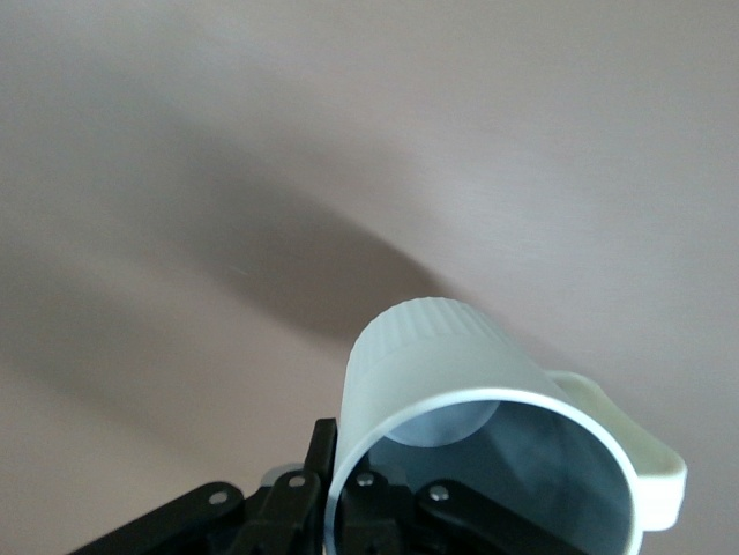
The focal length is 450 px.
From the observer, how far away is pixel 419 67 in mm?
259

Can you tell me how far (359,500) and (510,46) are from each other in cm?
25.0

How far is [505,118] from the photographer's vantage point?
262mm

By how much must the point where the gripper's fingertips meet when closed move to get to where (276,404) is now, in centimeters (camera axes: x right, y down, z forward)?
(-5.6, 2.7, 14.9)

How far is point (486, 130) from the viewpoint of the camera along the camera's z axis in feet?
0.866

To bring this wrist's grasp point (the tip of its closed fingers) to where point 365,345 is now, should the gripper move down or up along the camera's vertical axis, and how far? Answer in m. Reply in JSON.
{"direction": "up", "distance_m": 0.034}

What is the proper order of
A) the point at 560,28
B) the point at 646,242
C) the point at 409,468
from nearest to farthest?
the point at 409,468, the point at 560,28, the point at 646,242

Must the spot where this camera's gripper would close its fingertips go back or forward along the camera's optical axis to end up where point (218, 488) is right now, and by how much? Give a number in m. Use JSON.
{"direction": "back", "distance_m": 0.053}

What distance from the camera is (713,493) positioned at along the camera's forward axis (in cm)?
30.4

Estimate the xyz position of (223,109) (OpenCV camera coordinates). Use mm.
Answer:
(-91, -104, 272)

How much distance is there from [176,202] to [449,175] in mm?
174

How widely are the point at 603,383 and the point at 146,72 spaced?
1.149ft

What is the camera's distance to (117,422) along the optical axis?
1.064 feet

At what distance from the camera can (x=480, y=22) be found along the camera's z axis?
252 mm

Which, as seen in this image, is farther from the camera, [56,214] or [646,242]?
[56,214]

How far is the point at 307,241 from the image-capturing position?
0.936ft

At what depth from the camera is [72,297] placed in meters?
0.305

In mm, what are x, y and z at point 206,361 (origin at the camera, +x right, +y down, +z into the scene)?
(-115, 57, 309)

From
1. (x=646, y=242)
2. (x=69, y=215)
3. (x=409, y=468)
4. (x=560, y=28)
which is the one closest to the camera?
(x=409, y=468)

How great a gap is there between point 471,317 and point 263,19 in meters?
0.214

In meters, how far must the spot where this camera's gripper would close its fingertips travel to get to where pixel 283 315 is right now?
0.146

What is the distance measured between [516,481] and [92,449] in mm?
319

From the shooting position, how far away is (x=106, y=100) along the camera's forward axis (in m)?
0.275

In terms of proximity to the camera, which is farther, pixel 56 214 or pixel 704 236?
pixel 56 214

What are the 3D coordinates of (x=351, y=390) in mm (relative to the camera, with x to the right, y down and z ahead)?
(-7, 36, 144)

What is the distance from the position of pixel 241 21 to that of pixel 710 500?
43.6cm
